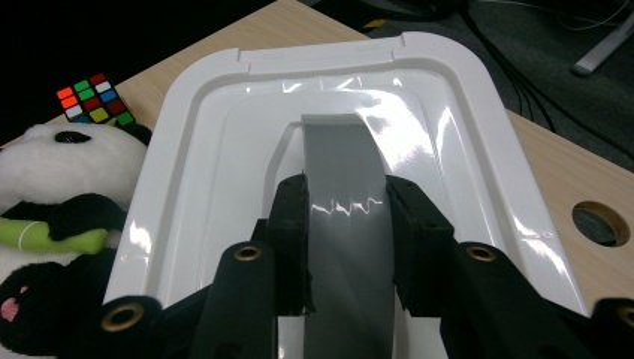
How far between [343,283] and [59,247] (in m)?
0.208

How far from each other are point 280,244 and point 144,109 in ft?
1.383

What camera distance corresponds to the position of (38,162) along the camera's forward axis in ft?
0.771

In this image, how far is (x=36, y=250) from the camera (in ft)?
0.671

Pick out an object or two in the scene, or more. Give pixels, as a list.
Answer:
- flat gray handle [343,195]

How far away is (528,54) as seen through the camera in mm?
1446

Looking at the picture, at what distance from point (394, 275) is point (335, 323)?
0.79 inches

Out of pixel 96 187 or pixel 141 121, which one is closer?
pixel 96 187

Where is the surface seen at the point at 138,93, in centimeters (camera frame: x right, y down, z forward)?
(-24.2, -11.6, 43.9)

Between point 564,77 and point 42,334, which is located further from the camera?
point 564,77

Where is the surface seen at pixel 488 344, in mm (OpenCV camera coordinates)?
(28, 27, 53)

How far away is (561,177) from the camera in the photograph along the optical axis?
0.348 meters

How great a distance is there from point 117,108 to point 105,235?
0.661 ft

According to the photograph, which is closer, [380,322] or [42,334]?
[380,322]

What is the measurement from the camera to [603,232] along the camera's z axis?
32.0cm

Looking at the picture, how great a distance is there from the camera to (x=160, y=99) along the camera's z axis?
1.415ft

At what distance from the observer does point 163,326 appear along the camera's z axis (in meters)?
0.059

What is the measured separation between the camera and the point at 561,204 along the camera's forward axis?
330mm
